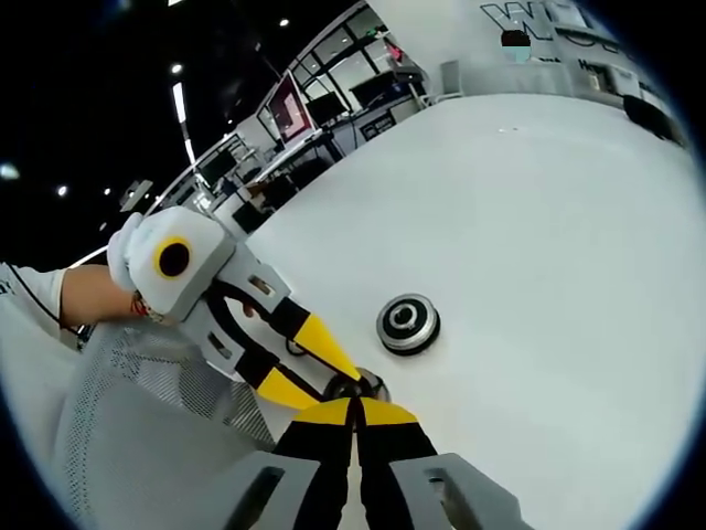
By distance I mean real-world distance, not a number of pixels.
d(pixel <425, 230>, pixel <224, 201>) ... 367.5 centimetres.
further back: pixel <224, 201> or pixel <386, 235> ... Pixel <224, 201>.
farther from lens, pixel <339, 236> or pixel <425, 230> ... Pixel <339, 236>.
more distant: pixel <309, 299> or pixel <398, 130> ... Pixel <398, 130>.
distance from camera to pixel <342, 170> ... 53.9 centimetres.
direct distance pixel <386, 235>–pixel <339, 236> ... 7.6 centimetres.
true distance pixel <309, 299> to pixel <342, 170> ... 41.9 centimetres.
